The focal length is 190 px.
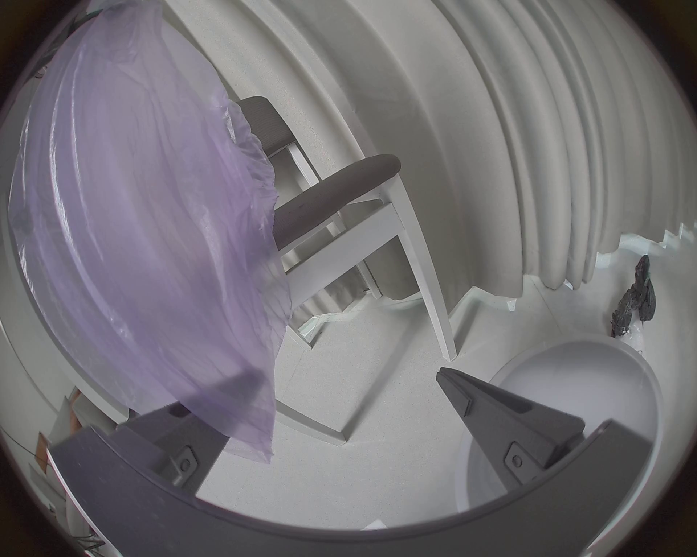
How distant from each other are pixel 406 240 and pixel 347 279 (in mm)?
475

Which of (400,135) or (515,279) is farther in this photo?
(515,279)

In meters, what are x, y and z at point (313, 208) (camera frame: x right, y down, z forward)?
(-0.033, -0.067, 0.169)

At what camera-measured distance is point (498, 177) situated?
0.828ft

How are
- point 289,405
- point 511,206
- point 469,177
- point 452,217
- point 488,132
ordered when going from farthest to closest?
point 289,405
point 452,217
point 469,177
point 511,206
point 488,132

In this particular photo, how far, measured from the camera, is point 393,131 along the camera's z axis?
10.64 inches

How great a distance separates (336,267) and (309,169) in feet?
1.338

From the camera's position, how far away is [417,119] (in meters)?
0.276

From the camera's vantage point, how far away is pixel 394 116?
0.261 m

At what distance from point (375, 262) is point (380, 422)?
432 mm

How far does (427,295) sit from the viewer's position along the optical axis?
0.300 metres

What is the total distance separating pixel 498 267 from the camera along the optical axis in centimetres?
37.1

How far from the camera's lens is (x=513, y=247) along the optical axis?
309 millimetres

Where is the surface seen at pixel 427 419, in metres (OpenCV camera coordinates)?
(0.164, 0.295, 0.317)

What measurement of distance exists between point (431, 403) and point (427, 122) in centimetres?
58.1

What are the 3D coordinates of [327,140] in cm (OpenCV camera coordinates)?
(-4.8, -31.2, 36.3)

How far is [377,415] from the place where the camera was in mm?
376

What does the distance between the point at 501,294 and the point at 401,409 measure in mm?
378

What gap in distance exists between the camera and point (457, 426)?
0.901 feet

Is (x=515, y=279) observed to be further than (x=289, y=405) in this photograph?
No

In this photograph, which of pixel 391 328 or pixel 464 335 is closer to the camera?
pixel 464 335

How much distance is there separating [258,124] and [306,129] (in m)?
0.159

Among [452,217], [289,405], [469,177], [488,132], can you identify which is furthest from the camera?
[289,405]
